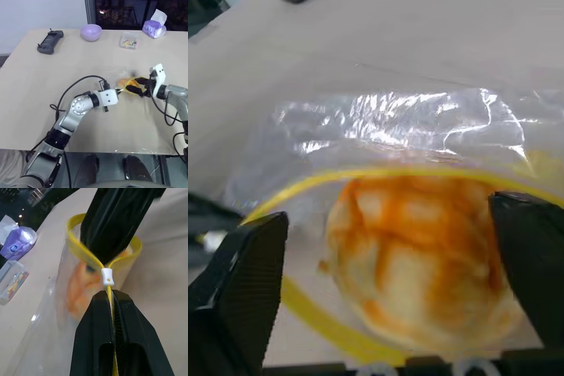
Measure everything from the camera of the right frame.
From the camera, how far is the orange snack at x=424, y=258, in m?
From where the picture was taken, the orange snack at x=424, y=258 is about 0.092 metres away.

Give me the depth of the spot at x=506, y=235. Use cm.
Relative to the camera, the spot at x=506, y=235 sits at a depth of 8.7 centimetres.

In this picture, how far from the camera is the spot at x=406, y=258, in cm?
The z-distance from the camera to the spot at x=406, y=258 is 9.4 centimetres.

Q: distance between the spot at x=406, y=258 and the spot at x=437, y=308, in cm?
The actual distance between the spot at x=406, y=258 and the spot at x=437, y=308 is close to 1.7 centimetres.

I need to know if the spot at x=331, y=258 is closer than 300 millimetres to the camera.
yes

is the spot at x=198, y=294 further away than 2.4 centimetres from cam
yes

